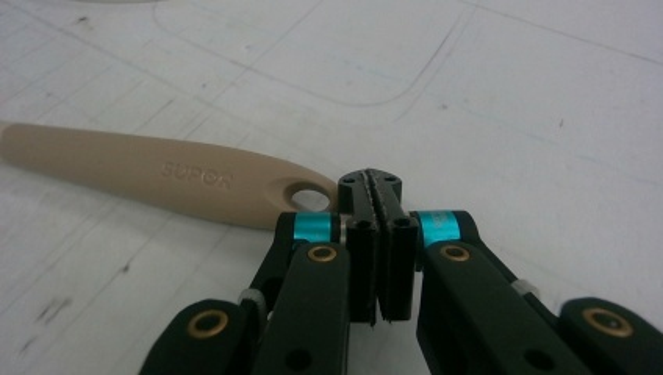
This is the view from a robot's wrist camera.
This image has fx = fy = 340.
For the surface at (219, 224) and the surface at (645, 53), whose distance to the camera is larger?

The surface at (645, 53).

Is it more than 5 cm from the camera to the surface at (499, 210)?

Yes.

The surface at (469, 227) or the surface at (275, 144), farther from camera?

The surface at (275, 144).

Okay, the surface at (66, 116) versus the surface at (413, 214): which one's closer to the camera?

The surface at (413, 214).

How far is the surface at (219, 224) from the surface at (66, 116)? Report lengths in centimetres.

8.4 cm.

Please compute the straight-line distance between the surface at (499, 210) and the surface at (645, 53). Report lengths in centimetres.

12.1 cm.

